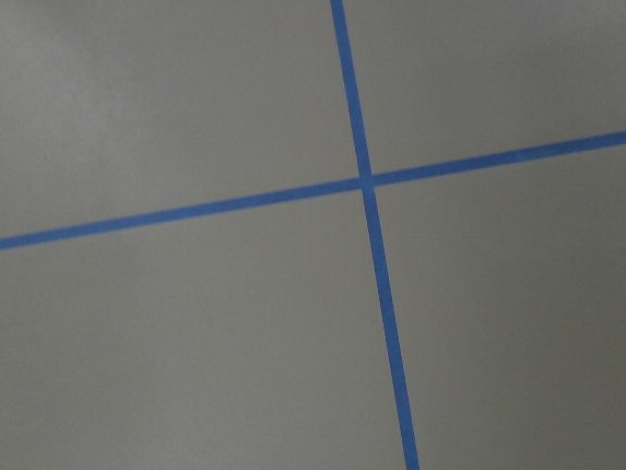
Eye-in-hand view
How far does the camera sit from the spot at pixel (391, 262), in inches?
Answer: About 15.5 inches.
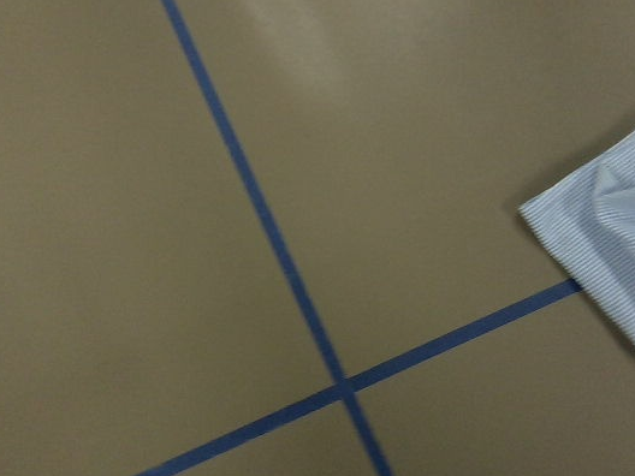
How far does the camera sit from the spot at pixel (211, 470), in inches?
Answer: About 14.2 inches.
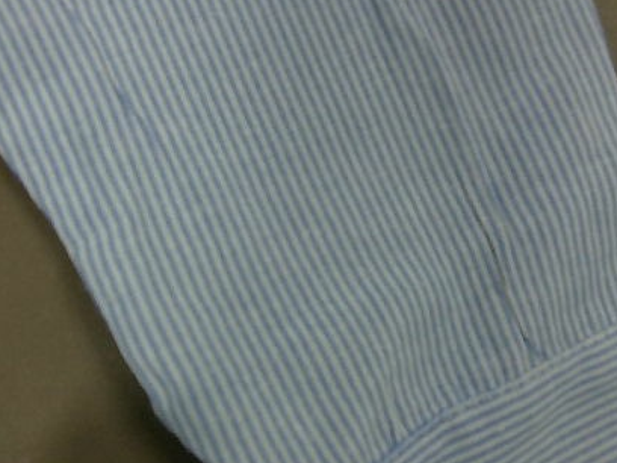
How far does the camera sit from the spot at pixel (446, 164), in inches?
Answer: About 6.3 inches.
